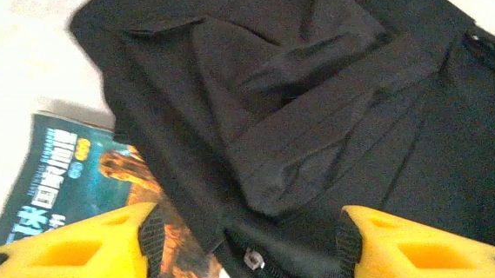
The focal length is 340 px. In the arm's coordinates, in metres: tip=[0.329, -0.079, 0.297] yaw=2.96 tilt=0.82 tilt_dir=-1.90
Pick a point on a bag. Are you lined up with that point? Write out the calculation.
Bag: pixel (324, 59)
Where the gripper would land if it went straight down: (216, 221)
Gap right in the picture ~ 0.093 m
Gap up in the picture ~ 0.138 m
Picture right, in the arm's axes = (cos(yaw), sin(yaw)) = (cos(2.96), sin(2.96)) = (-0.984, 0.181)
Picture up, in the arm's axes = (-sin(yaw), cos(yaw)) = (-0.181, -0.984)
Move = gap right * picture right + gap up * picture up = 0.093 * (-0.984, 0.181) + 0.138 * (-0.181, -0.984) = (-0.116, -0.119) m
New position = tip + move = (0.329, -0.079) + (-0.116, -0.119) = (0.213, -0.198) m
Length of the move = sqrt((-0.116)**2 + (-0.119)**2) = 0.166 m
Lined up (within 0.02 m)? 0.166 >= 0.02, so no
